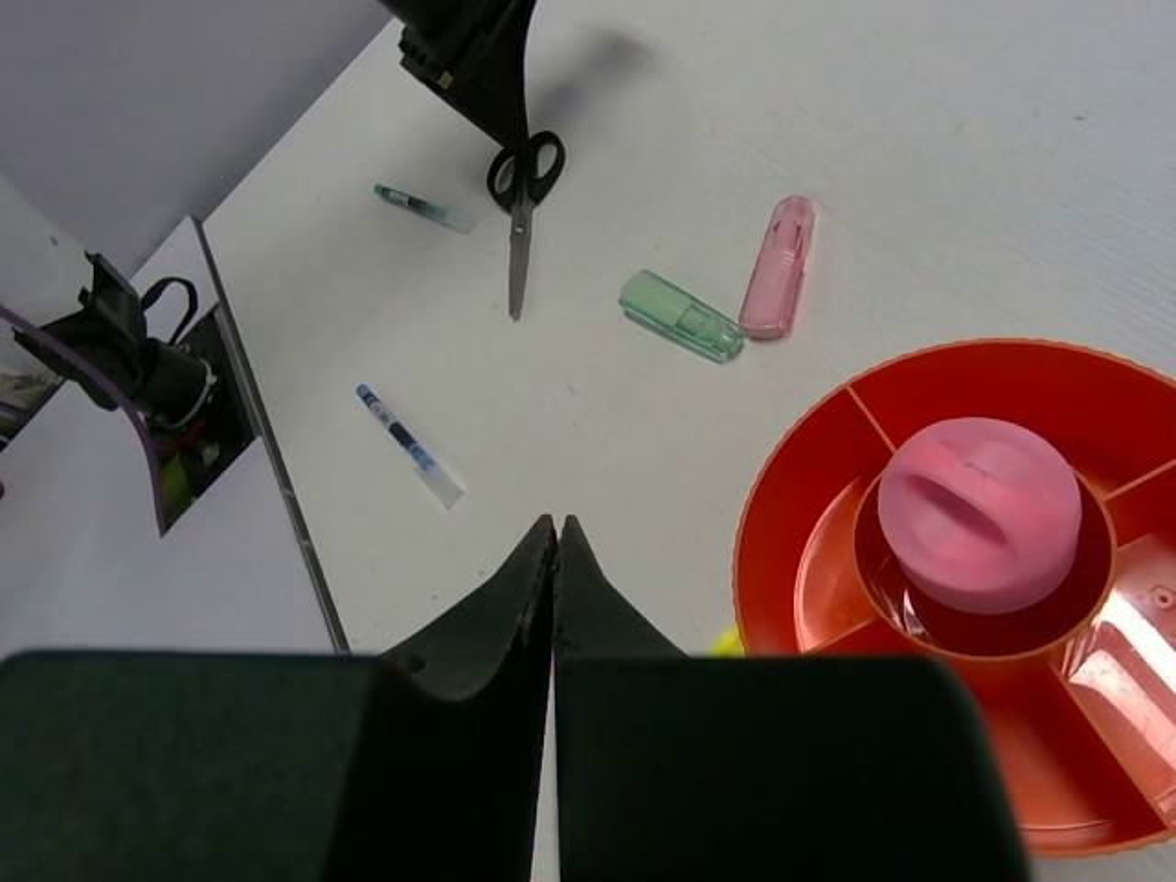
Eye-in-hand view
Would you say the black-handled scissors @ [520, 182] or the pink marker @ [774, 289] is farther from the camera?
The black-handled scissors.

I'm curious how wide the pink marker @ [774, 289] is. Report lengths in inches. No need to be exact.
1 inch.

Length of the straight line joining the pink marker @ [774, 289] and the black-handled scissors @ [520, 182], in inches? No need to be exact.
9 inches.

